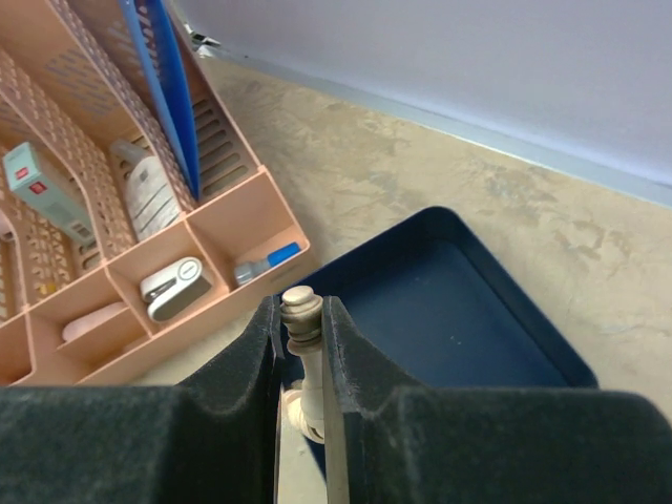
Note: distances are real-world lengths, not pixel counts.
the spot at pixel (431, 370) distance from the spot at pixel (201, 342) = 21 cm
the spot at pixel (258, 101)-the spot at pixel (431, 370) closer to camera = The spot at pixel (431, 370)
the spot at pixel (578, 182) depth = 42 cm
